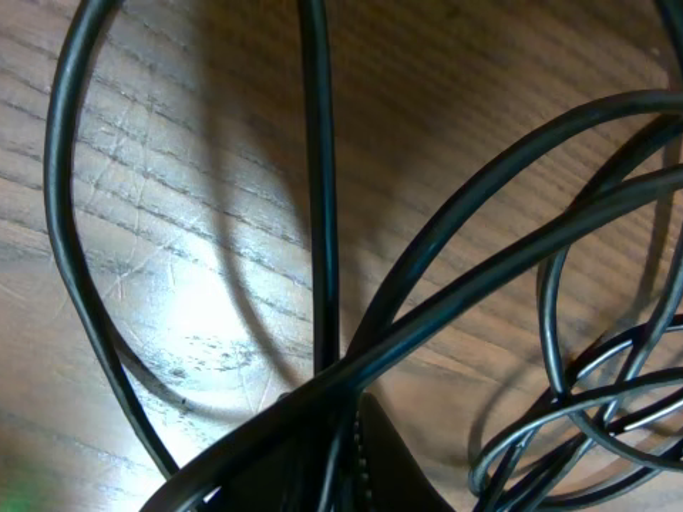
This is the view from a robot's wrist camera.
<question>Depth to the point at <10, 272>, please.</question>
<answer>10.9 cm</answer>
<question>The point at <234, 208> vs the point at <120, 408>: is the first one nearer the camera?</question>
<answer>yes</answer>
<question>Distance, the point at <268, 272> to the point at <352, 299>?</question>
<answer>2.4 cm</answer>
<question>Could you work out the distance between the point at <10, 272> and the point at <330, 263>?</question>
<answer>7.8 cm</answer>
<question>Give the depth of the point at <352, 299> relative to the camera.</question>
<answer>12.6 cm</answer>
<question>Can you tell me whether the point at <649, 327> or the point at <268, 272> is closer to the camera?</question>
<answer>the point at <268, 272></answer>
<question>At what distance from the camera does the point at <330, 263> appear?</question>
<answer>11.5 cm</answer>
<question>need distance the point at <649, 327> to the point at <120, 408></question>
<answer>16.1 cm</answer>
